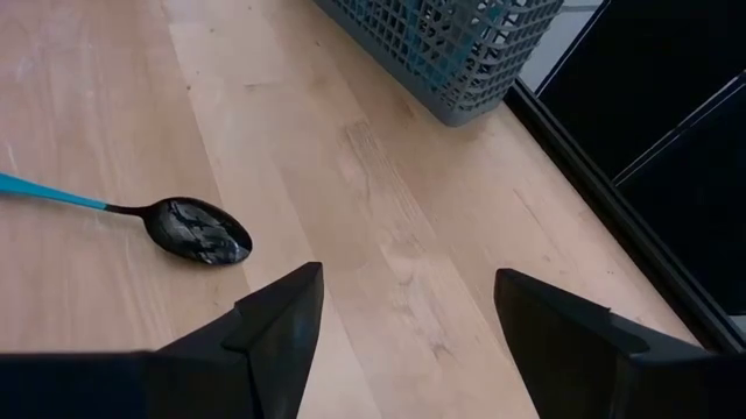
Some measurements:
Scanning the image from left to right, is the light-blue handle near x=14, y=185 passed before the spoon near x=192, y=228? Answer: yes
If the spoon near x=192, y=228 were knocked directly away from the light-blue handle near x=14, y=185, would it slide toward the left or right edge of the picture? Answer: right
